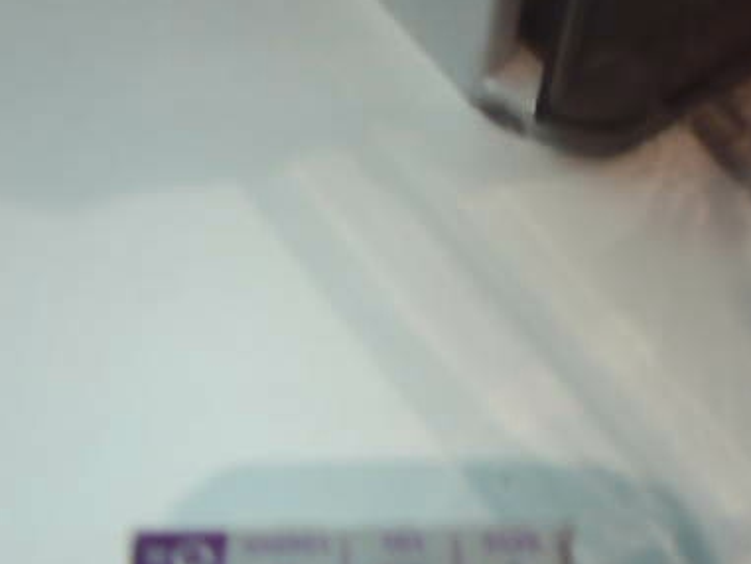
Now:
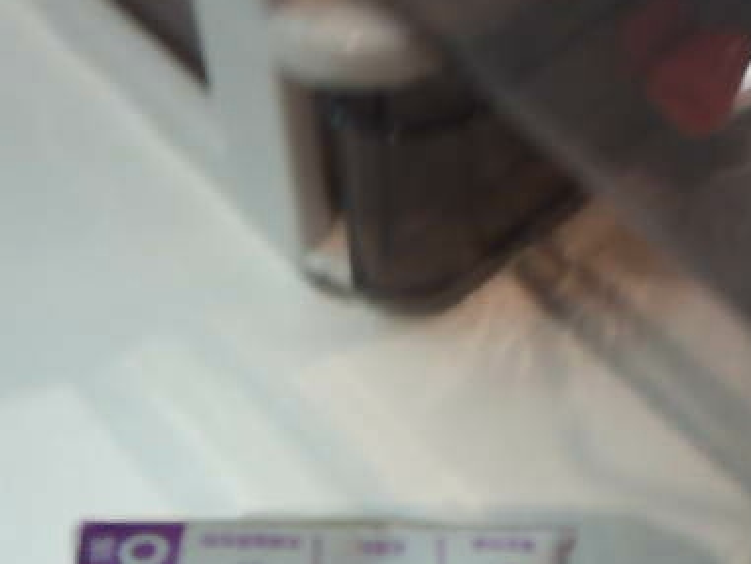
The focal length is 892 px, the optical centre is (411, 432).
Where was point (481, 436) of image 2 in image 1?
[654, 285]
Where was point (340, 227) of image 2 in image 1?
[523, 51]
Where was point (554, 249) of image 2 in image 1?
[732, 108]
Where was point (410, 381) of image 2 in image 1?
[583, 223]
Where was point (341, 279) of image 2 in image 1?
[522, 108]
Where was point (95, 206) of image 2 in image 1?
[259, 8]
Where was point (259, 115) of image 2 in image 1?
out of view
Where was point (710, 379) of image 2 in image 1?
out of view
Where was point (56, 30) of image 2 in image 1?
out of view
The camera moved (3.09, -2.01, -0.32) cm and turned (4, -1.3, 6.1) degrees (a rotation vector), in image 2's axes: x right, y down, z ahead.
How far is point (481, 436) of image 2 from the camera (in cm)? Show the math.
In image 1: (654, 285)
Lens distortion: small
Without the rotation = (654, 285) rotated by (-4, 1.3, -6.1) degrees = (660, 322)
Shift in x = 660 - 481 = 179 px
Pixels from centre = 660 - 411 = 249 px
Depth = (focal length * move right - pixels from centre * move ahead) / shift = (892 * 3.09 - 249 * (-0.32)) / 179 = (2756.28 - (-79.68)) / 179 = 2835.96 / 179 = 15.8 cm
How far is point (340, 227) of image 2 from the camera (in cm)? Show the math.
In image 1: (523, 51)
Lens distortion: small
Without the rotation = (523, 51) rotated by (-4, 1.3, -6.1) degrees = (503, 111)
Shift in x = 503 - 340 = 163 px
Pixels from centre = 503 - 411 = 92 px
Depth = (focal length * move right - pixels from centre * move ahead) / shift = (892 * 3.09 - 92 * (-0.32)) / 163 = (2756.28 - (-29.44)) / 163 = 2785.72 / 163 = 17.1 cm
